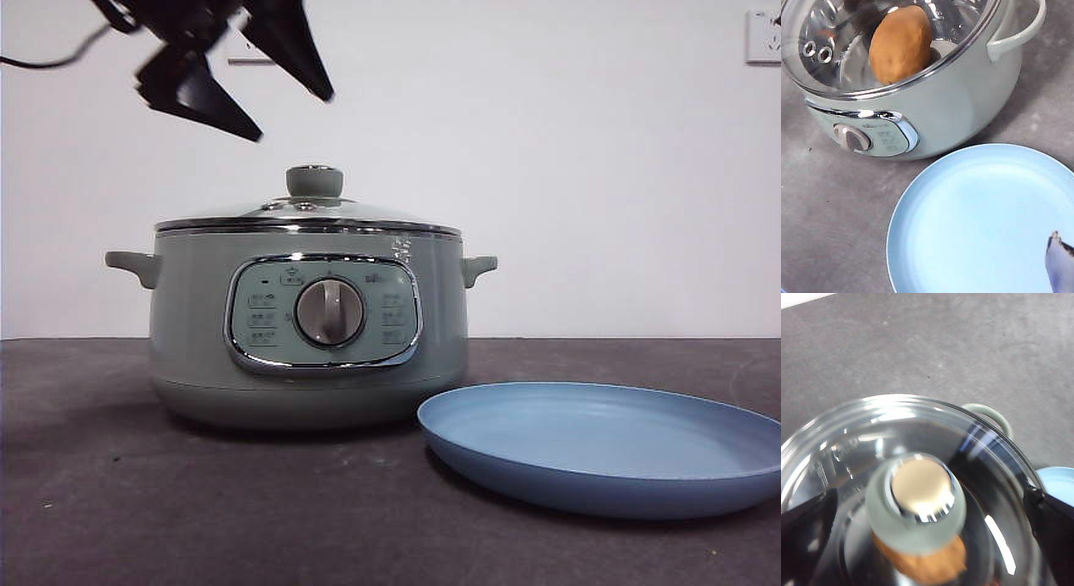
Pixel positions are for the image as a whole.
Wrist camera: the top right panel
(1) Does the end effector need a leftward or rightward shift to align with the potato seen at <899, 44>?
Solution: left
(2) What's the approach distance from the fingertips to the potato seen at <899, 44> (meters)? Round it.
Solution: 0.30 meters
